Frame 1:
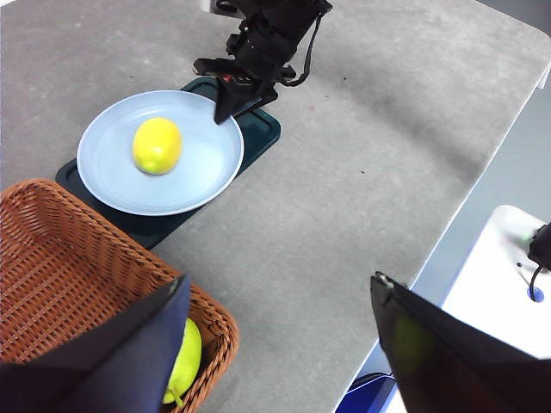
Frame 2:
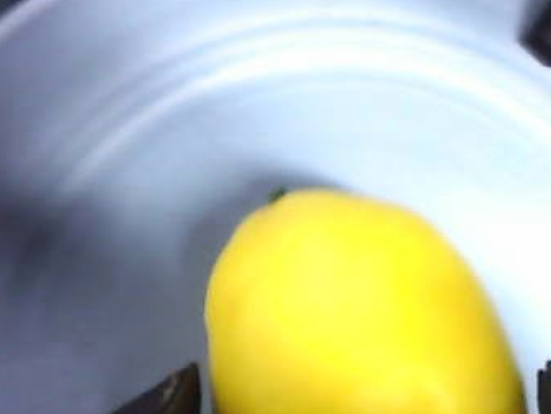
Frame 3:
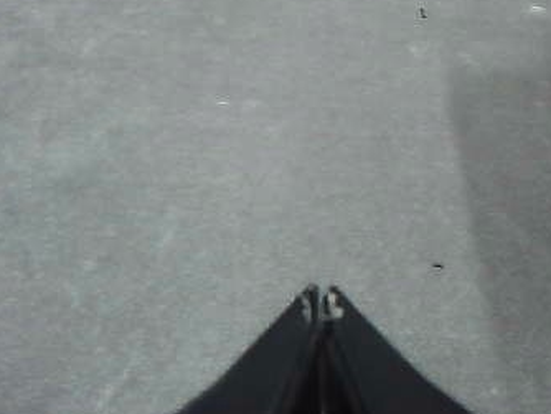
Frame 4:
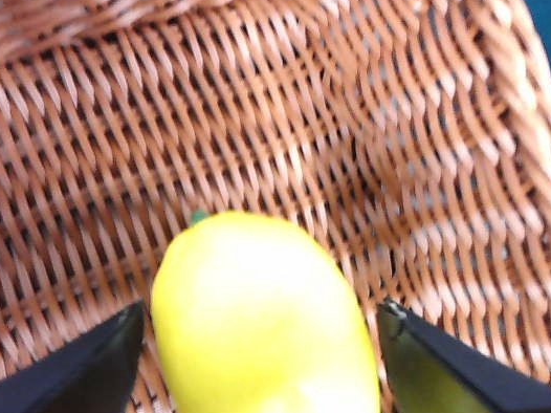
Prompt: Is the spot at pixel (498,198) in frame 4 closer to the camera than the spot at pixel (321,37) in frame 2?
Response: yes

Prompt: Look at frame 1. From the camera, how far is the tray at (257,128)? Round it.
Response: 22 in

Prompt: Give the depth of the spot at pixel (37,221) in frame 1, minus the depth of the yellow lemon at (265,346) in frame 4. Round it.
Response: 13 in

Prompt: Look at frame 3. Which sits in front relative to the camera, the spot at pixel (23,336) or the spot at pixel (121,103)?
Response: the spot at pixel (23,336)

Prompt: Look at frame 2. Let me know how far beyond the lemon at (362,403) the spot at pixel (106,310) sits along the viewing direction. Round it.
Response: 3 in

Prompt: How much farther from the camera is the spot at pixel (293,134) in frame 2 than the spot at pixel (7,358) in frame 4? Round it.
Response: 2 in

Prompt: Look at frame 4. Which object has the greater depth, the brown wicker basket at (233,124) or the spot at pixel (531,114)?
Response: the brown wicker basket at (233,124)

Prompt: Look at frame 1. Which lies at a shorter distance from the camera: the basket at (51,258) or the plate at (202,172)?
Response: the basket

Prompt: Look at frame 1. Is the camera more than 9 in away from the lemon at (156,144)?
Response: yes

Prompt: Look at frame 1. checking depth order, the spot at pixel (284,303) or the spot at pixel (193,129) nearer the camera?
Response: the spot at pixel (284,303)

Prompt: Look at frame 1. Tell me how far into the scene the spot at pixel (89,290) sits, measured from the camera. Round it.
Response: 16 in

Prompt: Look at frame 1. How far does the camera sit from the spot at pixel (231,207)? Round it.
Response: 19 in

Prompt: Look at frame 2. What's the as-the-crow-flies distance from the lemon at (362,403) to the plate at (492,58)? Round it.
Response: 5 in

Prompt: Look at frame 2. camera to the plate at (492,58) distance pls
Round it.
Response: 8 in

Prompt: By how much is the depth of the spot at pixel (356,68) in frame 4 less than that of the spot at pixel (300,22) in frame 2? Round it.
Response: 1 in

